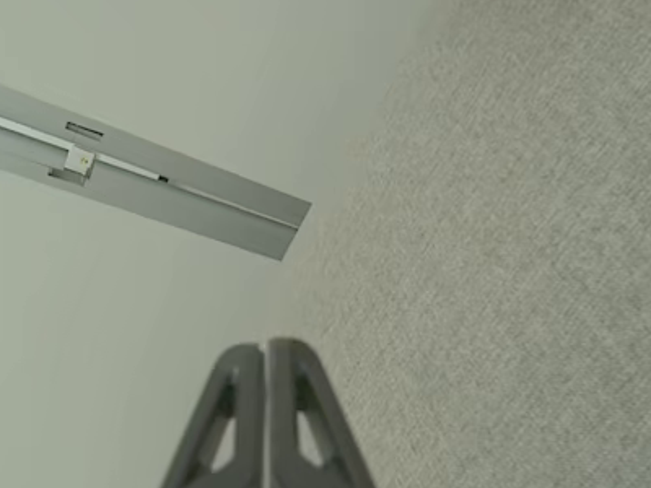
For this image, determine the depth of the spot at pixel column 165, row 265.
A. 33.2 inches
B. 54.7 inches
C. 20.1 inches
A
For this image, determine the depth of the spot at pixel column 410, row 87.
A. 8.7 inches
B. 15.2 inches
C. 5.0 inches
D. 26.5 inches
B
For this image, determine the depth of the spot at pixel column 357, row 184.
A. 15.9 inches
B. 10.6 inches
A
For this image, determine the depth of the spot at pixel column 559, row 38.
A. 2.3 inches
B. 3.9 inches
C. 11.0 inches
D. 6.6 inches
C
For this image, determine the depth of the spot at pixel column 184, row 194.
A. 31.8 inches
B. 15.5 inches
A
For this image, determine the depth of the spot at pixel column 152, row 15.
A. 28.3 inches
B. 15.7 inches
A
